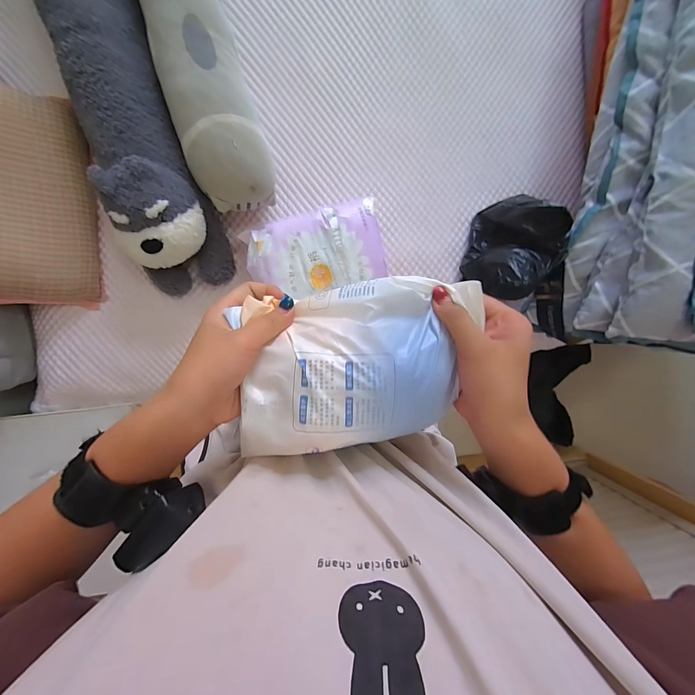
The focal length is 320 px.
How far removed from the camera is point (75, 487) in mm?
209

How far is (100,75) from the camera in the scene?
609mm

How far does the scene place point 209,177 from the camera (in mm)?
651

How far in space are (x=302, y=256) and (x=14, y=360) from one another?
0.713 meters

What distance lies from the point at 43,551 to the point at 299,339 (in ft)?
0.726

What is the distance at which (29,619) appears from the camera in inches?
7.27

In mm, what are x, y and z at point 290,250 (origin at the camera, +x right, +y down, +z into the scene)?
(-127, -214, 717)

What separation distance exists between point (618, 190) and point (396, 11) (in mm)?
682

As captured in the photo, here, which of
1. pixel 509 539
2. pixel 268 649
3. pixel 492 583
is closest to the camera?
pixel 268 649

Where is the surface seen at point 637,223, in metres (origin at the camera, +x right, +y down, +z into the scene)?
(0.556, -0.237, 0.619)

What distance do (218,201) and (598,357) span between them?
1686mm

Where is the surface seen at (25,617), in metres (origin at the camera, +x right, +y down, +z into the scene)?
(-0.184, 0.154, 0.184)

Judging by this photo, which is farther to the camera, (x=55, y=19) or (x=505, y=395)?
(x=55, y=19)

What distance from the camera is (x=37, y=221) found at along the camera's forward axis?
2.244 feet

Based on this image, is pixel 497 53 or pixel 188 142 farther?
pixel 497 53

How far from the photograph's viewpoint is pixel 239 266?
2.683ft

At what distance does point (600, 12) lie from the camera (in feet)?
2.527

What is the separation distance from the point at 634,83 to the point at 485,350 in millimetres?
775

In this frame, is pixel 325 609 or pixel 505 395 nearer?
pixel 325 609

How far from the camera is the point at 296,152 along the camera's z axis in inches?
32.08

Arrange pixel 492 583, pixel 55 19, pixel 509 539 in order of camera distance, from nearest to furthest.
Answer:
pixel 492 583
pixel 509 539
pixel 55 19

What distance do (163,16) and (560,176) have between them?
3.208ft

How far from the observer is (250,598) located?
0.518 ft
